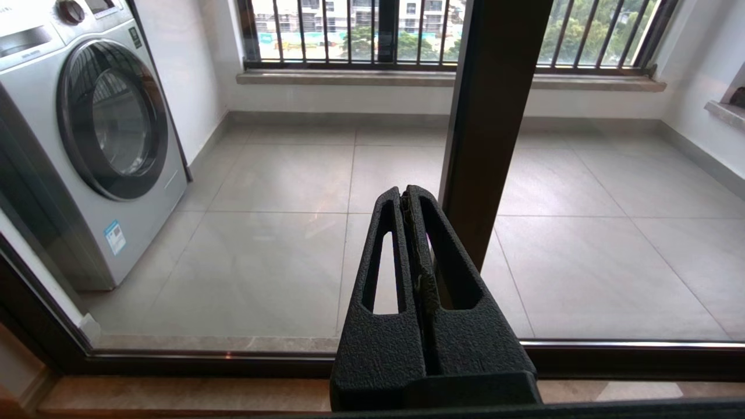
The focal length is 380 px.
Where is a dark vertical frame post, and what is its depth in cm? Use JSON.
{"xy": [497, 61], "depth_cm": 50.4}
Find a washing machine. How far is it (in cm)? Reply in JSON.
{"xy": [78, 82], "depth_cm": 99.9}
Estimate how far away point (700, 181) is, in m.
1.75
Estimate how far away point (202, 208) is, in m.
1.58
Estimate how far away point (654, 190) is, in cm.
170.8
